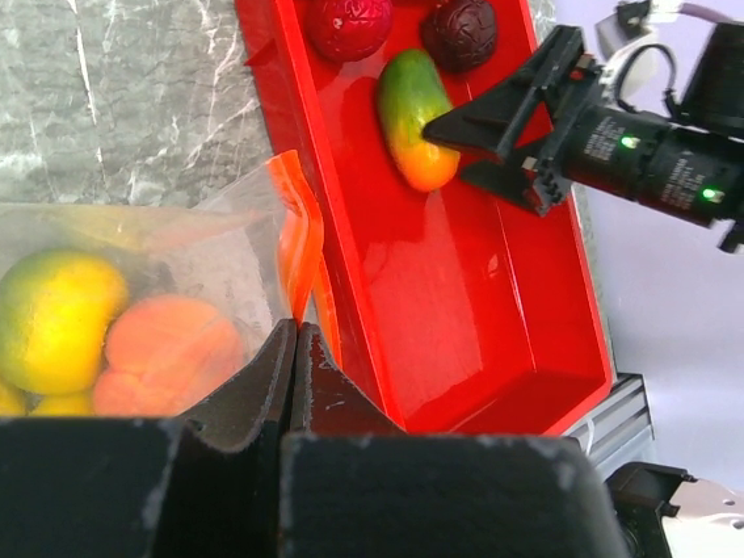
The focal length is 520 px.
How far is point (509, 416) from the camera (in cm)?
48.2
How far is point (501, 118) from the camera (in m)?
0.37
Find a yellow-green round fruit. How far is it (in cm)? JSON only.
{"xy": [54, 305], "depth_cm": 25.4}
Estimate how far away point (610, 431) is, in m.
0.65
